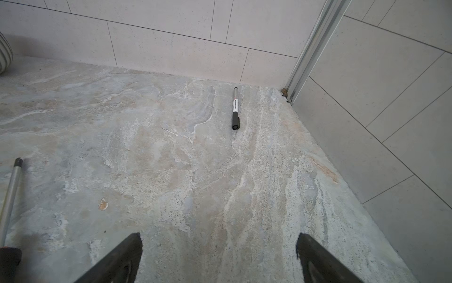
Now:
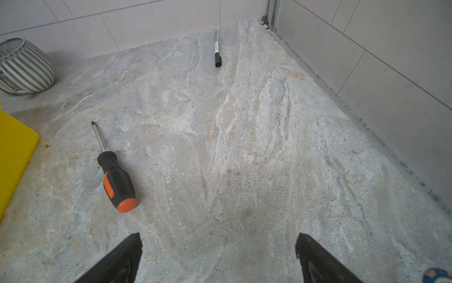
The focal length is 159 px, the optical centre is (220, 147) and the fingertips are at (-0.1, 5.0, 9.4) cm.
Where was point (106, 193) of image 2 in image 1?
out of view
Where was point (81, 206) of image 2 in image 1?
out of view
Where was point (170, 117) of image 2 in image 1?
[155, 187]
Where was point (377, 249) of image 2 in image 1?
out of view
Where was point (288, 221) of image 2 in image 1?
out of view
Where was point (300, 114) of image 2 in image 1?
[342, 238]
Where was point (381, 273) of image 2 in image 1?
out of view
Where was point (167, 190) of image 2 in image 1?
out of view
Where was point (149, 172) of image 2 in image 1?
out of view
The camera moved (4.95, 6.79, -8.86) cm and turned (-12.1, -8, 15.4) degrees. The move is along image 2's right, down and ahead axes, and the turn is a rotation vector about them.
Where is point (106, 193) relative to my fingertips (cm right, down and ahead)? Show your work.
Match in image 1: out of view, so can't triangulate
Depth ≈ 19.8 cm
Right of the camera ≈ -14.1 cm
Down from the camera ≈ 5.4 cm
Offset = (right, down, depth) - fingertips = (-14.1, 5.4, 19.8) - (-0.1, 5.0, 9.4) = (-14.0, 0.4, 10.4) cm
Would closing now pinch that exact spot? no
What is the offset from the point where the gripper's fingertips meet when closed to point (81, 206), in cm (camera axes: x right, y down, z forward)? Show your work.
Match in image 1: out of view, so can't triangulate
Depth ≈ 21.1 cm
Right of the camera ≈ -18.5 cm
Down from the camera ≈ 7.2 cm
Offset = (right, down, depth) - fingertips = (-18.5, 7.2, 21.1) - (-0.1, 5.0, 9.4) = (-18.4, 2.2, 11.7) cm
Would closing now pinch that exact spot? no
